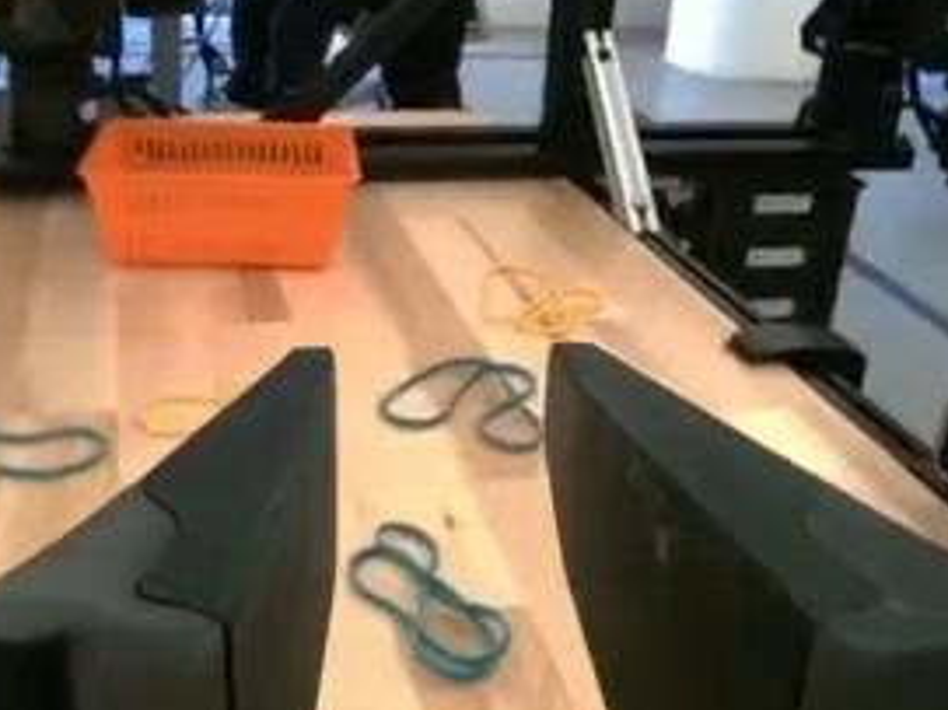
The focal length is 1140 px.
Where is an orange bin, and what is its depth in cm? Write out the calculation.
Position in the image: (222, 194)
Edge pixels: (88, 190), (347, 197)
Apparent size = √((347 - 88)² + (197 - 190)²) = 259 px
Real size ≈ 14.1 cm
Distance = focal length × real size / apparent size = 1140 × 14.1 / 259 = 62.1 cm
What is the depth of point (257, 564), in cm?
6.5
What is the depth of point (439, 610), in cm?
37.5
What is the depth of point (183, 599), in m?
0.060
